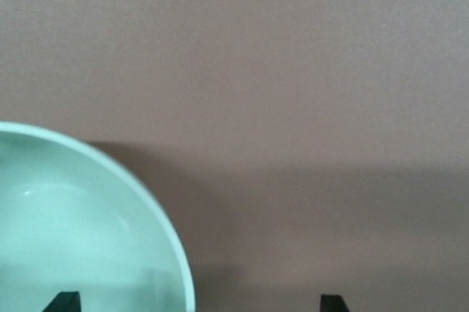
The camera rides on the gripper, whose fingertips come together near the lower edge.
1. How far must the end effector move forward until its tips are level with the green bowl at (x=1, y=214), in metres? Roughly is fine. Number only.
0.03
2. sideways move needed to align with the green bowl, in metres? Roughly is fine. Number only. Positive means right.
-0.09
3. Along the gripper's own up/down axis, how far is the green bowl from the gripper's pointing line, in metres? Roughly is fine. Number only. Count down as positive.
-0.03
